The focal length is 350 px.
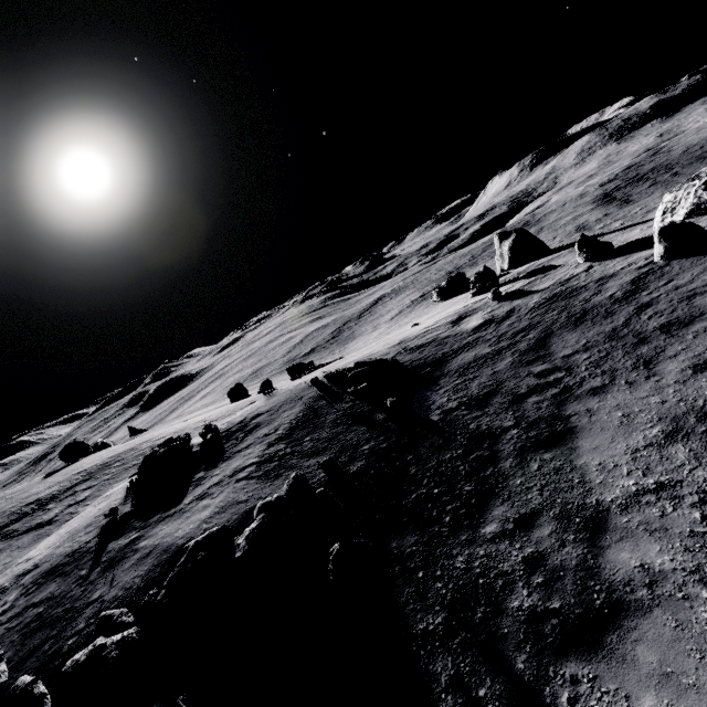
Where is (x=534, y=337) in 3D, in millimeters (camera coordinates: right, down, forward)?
(6846, -607, 13398)

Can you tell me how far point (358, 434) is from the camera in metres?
12.0

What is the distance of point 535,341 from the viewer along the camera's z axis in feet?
42.8

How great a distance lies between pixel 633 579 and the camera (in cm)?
536

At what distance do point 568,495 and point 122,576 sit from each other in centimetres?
1197

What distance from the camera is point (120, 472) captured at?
76.2ft

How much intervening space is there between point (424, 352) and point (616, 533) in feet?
37.3

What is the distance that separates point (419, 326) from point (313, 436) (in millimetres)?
13642

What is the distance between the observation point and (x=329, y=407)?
14.9 metres

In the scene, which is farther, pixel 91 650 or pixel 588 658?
pixel 91 650

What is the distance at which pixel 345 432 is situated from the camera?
1246cm

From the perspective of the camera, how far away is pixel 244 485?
1155 centimetres

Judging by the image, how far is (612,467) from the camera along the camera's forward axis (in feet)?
23.4

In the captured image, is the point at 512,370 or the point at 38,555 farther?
the point at 38,555

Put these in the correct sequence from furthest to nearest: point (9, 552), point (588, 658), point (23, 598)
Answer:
point (9, 552)
point (23, 598)
point (588, 658)

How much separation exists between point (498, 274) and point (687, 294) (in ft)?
110

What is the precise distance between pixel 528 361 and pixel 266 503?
30.8 ft

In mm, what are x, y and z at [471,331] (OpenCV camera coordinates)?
(5684, -1041, 17078)

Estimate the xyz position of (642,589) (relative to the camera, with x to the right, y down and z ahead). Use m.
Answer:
(4.25, 3.47, 5.20)

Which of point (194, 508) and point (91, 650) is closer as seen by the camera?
point (91, 650)

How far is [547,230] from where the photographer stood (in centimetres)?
5494

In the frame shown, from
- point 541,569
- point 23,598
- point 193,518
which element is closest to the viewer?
point 541,569

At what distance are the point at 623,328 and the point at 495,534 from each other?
8337 mm
